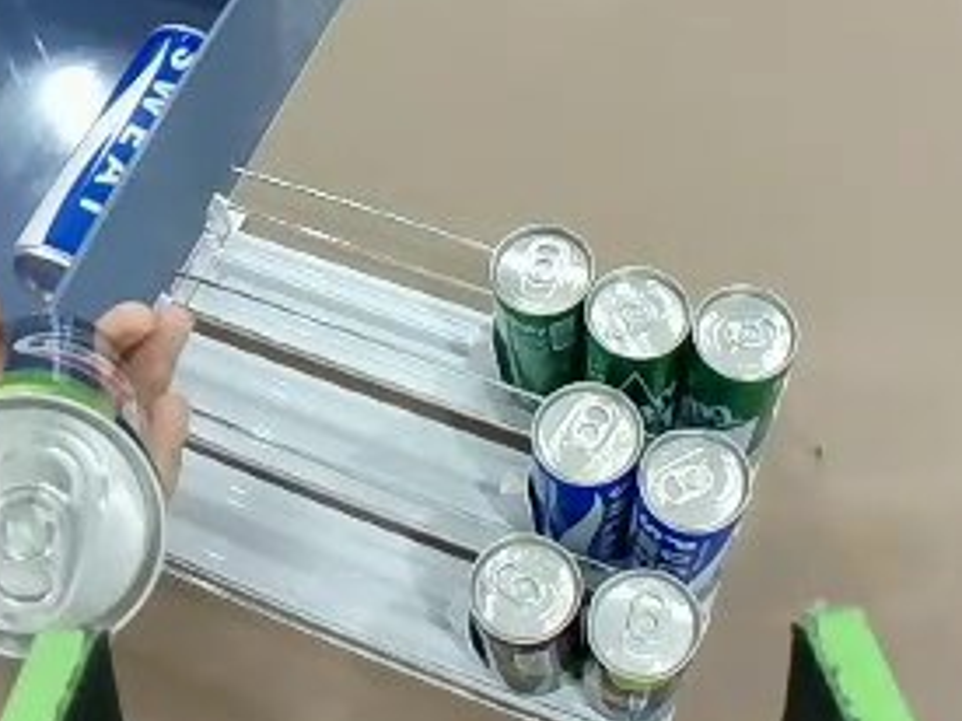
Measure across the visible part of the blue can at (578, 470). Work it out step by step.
Actual size ~ 4.8 cm
Opposite edges: (531, 464), (635, 478)
Size in pixels = sqrt((635 - 531)**2 + (478 - 464)**2) = 105 px
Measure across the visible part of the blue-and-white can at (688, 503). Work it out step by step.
Actual size ~ 4.6 cm
Opposite edges: (639, 486), (735, 520)
Size in pixels = sqrt((735 - 639)**2 + (520 - 486)**2) = 102 px
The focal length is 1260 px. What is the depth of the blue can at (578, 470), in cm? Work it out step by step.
Distance = focal length * actual size / size in pixels = 1260 * 4.8 / 105 = 57.6 cm
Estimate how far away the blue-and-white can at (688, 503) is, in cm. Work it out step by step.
Distance = focal length * actual size / size in pixels = 1260 * 4.6 / 102 = 56.8 cm
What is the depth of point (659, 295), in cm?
60.8
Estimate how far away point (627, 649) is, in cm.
53.4
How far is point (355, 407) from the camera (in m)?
0.735
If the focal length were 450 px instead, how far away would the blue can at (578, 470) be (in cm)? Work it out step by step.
Distance = focal length * actual size / size in pixels = 450 * 4.8 / 105 = 20.6 cm
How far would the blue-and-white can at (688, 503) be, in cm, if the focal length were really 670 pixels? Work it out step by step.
Distance = focal length * actual size / size in pixels = 670 * 4.6 / 102 = 30.2 cm
